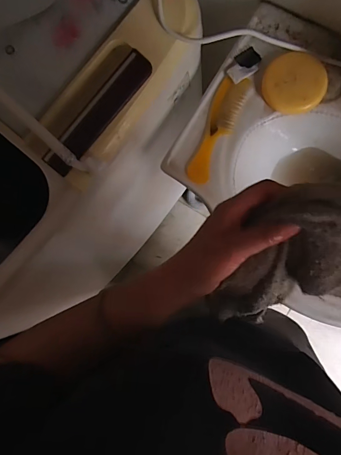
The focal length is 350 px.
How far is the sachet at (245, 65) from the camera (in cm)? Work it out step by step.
Edge pixels: (229, 78), (258, 53)
Physical size ≈ 6.7 cm
Apparent size = √((258 - 229)² + (78 - 53)²) = 38 px
Distance = focal length × physical size / apparent size = 350 × 6.7 / 38 = 61.7 cm
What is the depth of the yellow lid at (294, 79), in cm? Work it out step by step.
Edge pixels: (261, 82), (328, 82)
Physical size ≈ 11.5 cm
Apparent size = 328 - 261 = 67 px
Distance = focal length × physical size / apparent size = 350 × 11.5 / 67 = 60.1 cm
